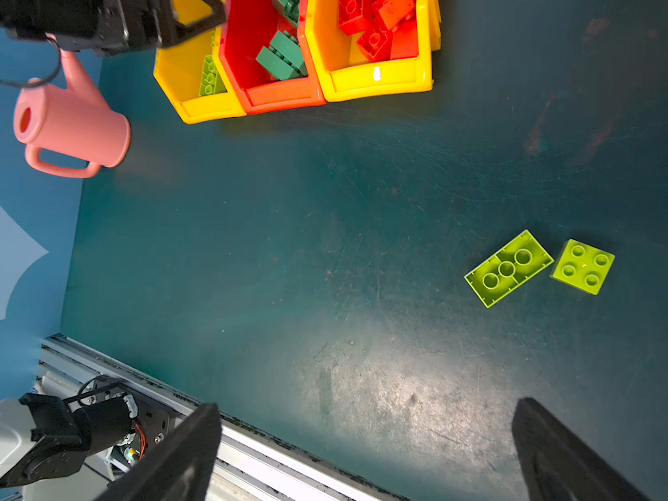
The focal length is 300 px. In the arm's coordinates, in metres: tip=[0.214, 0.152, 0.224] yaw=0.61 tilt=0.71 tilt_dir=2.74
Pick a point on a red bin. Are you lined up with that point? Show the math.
Red bin: pixel (285, 99)
Where the gripper would land if lowered vertically: (452, 343)
Error right in the picture ≈ -0.176 m
Error up in the picture ≈ 0.256 m
Picture right, in the arm's axes = (cos(yaw), sin(yaw)) = (cos(0.61), sin(0.61)) = (0.820, 0.573)
Picture up, in the arm's axes = (-sin(yaw), cos(yaw)) = (-0.573, 0.820)
Move = error right · picture right + error up · picture up = -0.176 · (0.820, 0.573) + 0.256 · (-0.573, 0.820) = (-0.291, 0.109) m
Target = tip + move = (0.214, 0.152) + (-0.291, 0.109) = (-0.077, 0.261) m
Distance to move = √((-0.291)² + 0.109²) = 0.311 m
Lined up (within 0.02 m)? 0.311 ≥ 0.02, so no
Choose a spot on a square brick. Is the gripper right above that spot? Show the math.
Square brick: pixel (582, 266)
Where the gripper would land if lowered vertically: (452, 343)
Error right in the picture ≈ 0.103 m
Error up in the picture ≈ 0.065 m
Picture right, in the arm's axes = (cos(yaw), sin(yaw)) = (cos(0.61), sin(0.61)) = (0.820, 0.573)
Picture up, in the arm's axes = (-sin(yaw), cos(yaw)) = (-0.573, 0.820)
Move = error right · picture right + error up · picture up = 0.103 · (0.820, 0.573) + 0.065 · (-0.573, 0.820) = (0.047, 0.112) m
Target = tip + move = (0.214, 0.152) + (0.047, 0.112) = (0.261, 0.264) m
Distance to move = √(0.047² + 0.112²) = 0.121 m
Lined up (within 0.02 m)? 0.121 ≥ 0.02, so no
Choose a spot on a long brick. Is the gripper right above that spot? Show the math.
Long brick: pixel (508, 268)
Where the gripper would land if lowered vertically: (452, 343)
Error right in the picture ≈ 0.050 m
Error up in the picture ≈ 0.065 m
Picture right, in the arm's axes = (cos(yaw), sin(yaw)) = (cos(0.61), sin(0.61)) = (0.820, 0.573)
Picture up, in the arm's axes = (-sin(yaw), cos(yaw)) = (-0.573, 0.820)
Move = error right · picture right + error up · picture up = 0.050 · (0.820, 0.573) + 0.065 · (-0.573, 0.820) = (0.004, 0.082) m
Target = tip + move = (0.214, 0.152) + (0.004, 0.082) = (0.218, 0.234) m
Distance to move = √(0.004² + 0.082²) = 0.082 m
Lined up (within 0.02 m)? 0.082 ≥ 0.02, so no
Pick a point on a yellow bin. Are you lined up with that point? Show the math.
Yellow bin: pixel (209, 108)
Where the gripper would land if lowered vertically: (452, 343)
Error right in the picture ≈ -0.303 m
Error up in the picture ≈ 0.277 m
Picture right, in the arm's axes = (cos(yaw), sin(yaw)) = (cos(0.61), sin(0.61)) = (0.820, 0.573)
Picture up, in the arm's axes = (-sin(yaw), cos(yaw)) = (-0.573, 0.820)
Move = error right · picture right + error up · picture up = -0.303 · (0.820, 0.573) + 0.277 · (-0.573, 0.820) = (-0.407, 0.054) m
Target = tip + move = (0.214, 0.152) + (-0.407, 0.054) = (-0.193, 0.206) m
Distance to move = √((-0.407)² + 0.054²) = 0.411 m
Lined up (within 0.02 m)? 0.411 ≥ 0.02, so no
